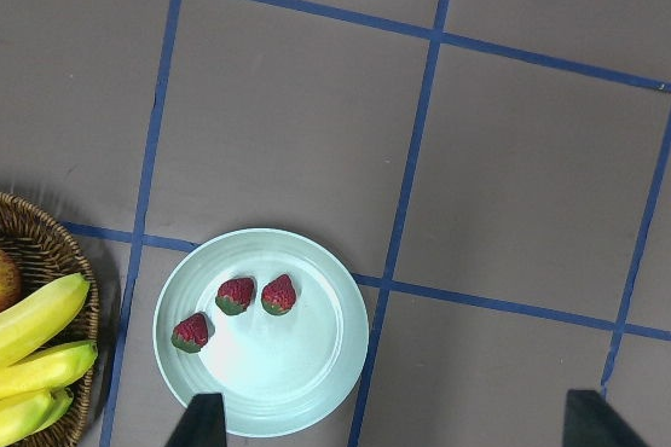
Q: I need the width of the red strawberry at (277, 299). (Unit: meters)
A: approximately 0.031 m
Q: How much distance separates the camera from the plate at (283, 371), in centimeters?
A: approximately 54.8 cm
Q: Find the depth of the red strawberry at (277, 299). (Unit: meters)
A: approximately 0.513 m
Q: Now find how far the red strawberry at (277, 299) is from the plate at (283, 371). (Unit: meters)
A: approximately 0.080 m
